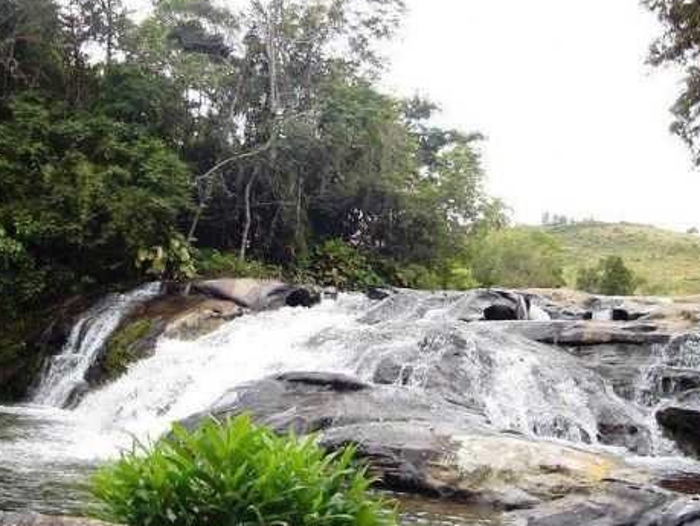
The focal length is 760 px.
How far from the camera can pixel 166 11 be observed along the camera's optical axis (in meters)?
25.6

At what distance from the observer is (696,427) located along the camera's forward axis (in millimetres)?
12037

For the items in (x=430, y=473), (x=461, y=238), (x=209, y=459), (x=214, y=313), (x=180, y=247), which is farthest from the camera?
(x=461, y=238)

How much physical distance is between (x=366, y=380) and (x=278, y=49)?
17.2m

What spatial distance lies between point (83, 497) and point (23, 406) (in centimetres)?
1008

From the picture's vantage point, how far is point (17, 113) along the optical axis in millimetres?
21353

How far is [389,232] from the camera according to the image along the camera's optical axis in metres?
30.9

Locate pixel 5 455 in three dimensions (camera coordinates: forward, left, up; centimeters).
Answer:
(992, 449, -250)

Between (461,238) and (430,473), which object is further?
(461,238)

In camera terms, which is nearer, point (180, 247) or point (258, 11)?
point (180, 247)

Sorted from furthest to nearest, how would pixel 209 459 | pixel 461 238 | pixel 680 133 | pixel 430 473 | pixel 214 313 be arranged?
1. pixel 461 238
2. pixel 214 313
3. pixel 680 133
4. pixel 430 473
5. pixel 209 459

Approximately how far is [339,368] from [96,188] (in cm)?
998

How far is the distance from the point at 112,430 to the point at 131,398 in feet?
5.48

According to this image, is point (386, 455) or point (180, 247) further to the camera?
point (180, 247)

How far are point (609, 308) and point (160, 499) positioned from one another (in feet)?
63.5

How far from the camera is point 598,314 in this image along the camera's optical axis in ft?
67.8

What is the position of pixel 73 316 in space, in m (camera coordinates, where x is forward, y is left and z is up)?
(20.06, 7.32, -1.41)

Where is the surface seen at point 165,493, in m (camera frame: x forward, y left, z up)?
(3.78, 0.91, -1.13)

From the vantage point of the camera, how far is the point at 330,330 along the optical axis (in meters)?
16.1

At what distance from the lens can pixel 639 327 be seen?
629 inches

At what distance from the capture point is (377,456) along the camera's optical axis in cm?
906

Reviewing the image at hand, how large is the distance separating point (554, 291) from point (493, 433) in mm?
15810

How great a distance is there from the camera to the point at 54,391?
57.1ft
